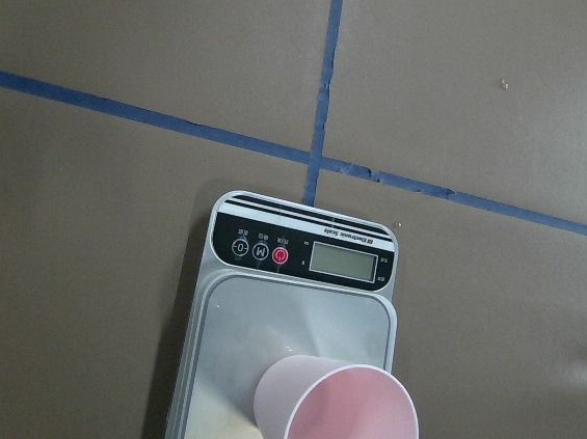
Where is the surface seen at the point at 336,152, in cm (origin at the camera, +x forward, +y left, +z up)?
(38.0, -3.4, 5.3)

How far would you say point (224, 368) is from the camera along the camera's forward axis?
306 mm

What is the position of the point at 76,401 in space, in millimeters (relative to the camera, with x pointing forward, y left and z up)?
(301, 134, -113)

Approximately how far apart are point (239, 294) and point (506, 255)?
10.26 inches

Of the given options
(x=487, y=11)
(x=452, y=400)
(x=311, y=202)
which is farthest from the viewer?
(x=487, y=11)

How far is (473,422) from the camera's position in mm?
411

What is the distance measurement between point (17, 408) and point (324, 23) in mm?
342

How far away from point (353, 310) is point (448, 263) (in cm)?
11.8

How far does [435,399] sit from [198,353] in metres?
0.212

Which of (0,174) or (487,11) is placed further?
(487,11)

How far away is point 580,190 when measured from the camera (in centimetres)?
47.9

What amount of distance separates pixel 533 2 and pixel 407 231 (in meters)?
0.276

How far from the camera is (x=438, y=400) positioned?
1.310ft

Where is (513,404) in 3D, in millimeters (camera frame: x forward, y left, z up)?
(430, -197, -166)

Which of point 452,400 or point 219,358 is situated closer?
point 219,358

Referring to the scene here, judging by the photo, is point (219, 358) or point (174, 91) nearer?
point (219, 358)

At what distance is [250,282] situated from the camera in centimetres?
31.7

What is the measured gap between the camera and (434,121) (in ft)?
1.369

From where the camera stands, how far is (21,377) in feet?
0.955

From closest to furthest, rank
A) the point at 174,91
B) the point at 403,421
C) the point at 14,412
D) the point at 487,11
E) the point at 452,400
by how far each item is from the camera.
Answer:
1. the point at 403,421
2. the point at 14,412
3. the point at 174,91
4. the point at 452,400
5. the point at 487,11

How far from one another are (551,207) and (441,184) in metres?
0.132

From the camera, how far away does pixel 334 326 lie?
0.335 m

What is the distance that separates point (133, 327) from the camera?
0.316 m
